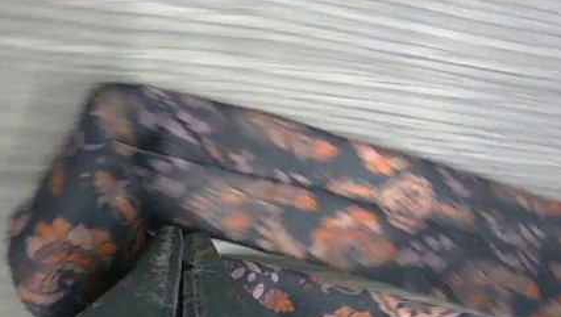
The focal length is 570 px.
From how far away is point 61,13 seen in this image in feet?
0.435

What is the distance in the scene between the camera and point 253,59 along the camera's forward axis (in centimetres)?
15.4

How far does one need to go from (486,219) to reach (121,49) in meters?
0.122

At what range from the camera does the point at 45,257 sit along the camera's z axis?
0.423 feet

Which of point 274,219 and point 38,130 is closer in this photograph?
point 38,130

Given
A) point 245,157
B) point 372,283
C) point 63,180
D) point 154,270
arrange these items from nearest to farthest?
point 154,270 → point 63,180 → point 245,157 → point 372,283

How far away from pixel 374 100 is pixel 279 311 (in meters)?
0.066

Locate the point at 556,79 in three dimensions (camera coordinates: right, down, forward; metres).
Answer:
(0.086, -0.025, 0.196)

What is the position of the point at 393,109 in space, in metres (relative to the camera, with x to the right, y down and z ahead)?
(0.032, -0.014, 0.173)

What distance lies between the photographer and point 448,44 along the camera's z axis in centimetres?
17.9

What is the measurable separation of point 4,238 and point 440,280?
0.419 ft

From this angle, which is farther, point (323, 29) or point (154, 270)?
point (323, 29)

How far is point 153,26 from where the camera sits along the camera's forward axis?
14.2 cm

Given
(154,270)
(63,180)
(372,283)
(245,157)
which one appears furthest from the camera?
(372,283)

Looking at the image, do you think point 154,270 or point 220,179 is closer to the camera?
point 154,270

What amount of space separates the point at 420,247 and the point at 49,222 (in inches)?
4.26

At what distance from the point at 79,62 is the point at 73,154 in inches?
0.90

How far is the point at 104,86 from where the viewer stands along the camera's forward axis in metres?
0.138

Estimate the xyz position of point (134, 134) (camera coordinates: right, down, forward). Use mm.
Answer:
(-36, -6, 139)

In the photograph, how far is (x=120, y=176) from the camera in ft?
0.446

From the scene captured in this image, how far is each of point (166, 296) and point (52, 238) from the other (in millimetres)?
48

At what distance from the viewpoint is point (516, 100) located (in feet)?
0.625

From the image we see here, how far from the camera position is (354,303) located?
0.171m
